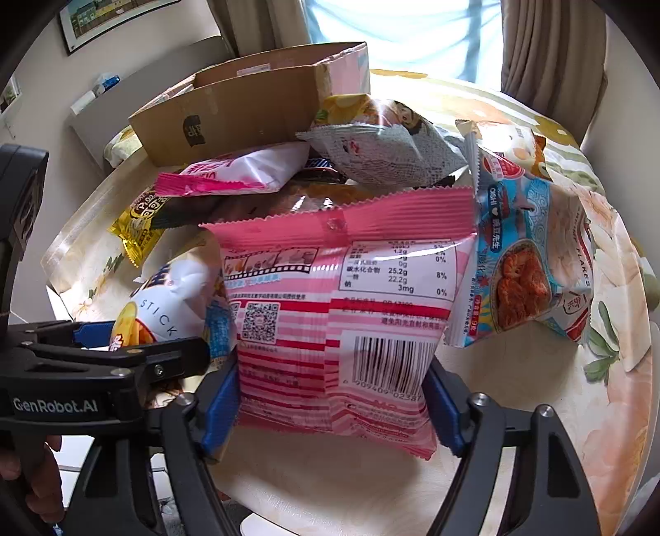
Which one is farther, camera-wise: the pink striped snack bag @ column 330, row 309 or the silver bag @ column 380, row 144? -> The silver bag.
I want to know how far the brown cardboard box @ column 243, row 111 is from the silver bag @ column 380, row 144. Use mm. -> Close to 163 mm.
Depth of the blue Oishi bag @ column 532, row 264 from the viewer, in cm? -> That's 9.1 cm.
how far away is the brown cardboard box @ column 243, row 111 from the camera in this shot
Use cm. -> The depth is 19.0 cm.
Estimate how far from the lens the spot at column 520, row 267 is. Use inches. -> Approximately 3.6 in.
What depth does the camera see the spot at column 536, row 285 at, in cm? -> I'd say 9.0 cm.
